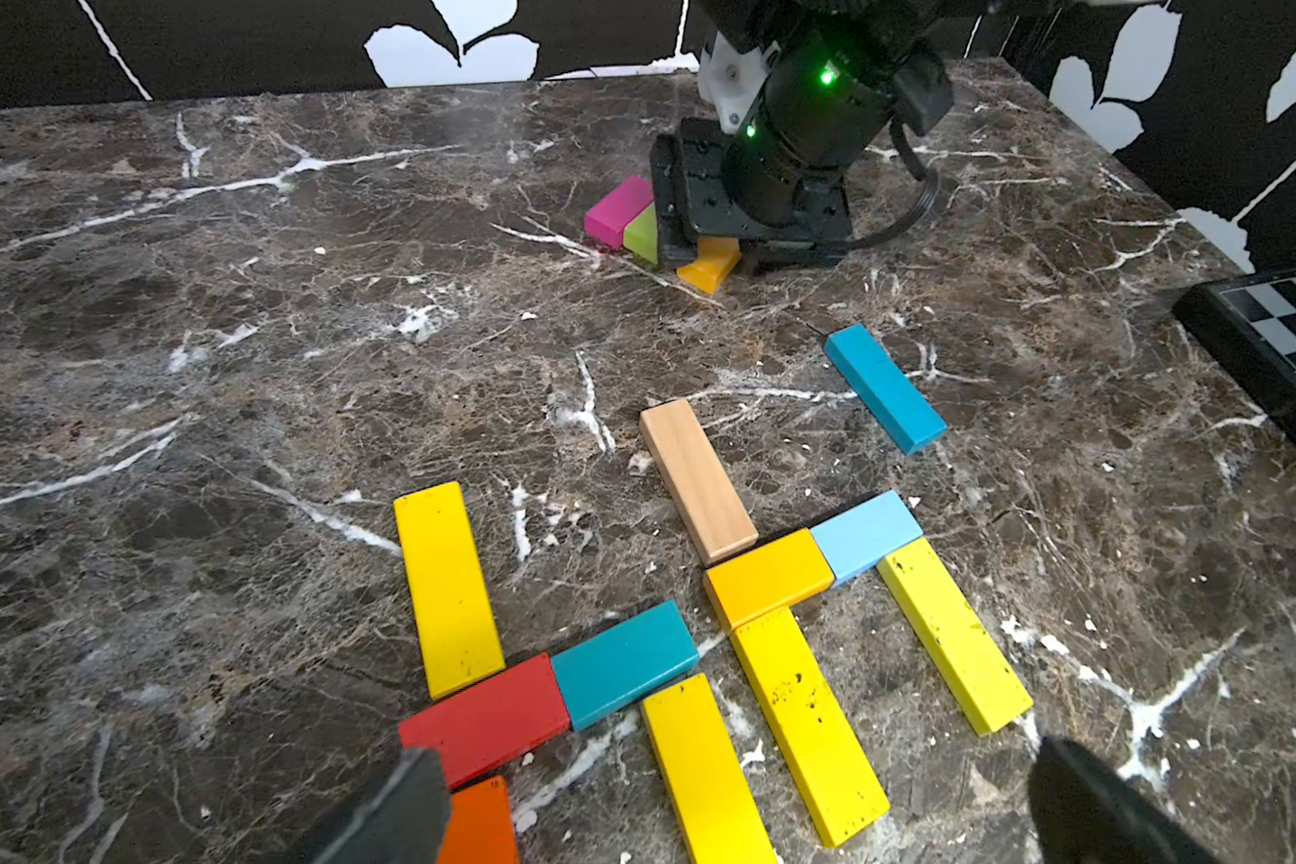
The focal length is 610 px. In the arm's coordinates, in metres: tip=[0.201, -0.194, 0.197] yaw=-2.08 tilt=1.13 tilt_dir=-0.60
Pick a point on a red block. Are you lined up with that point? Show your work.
Red block: pixel (487, 718)
Going straight down, the gripper lands at: (640, 859)
Error right in the image ≈ -0.066 m
Error up in the image ≈ 0.042 m
Image right, in the arm's axes = (cos(yaw), sin(yaw)) = (cos(-2.08), sin(-2.08)) = (-0.487, -0.873)
Image up, in the arm's axes = (-sin(yaw), cos(yaw)) = (0.873, -0.487)
Move = error right · image right + error up · image up = -0.066 · (-0.487, -0.873) + 0.042 · (0.873, -0.487) = (0.069, 0.037) m
Target = tip + move = (0.201, -0.194) + (0.069, 0.037) = (0.270, -0.157) m
Distance to move = √(0.069² + 0.037²) = 0.078 m
Lined up (within 0.02 m)? 0.078 ≥ 0.02, so no
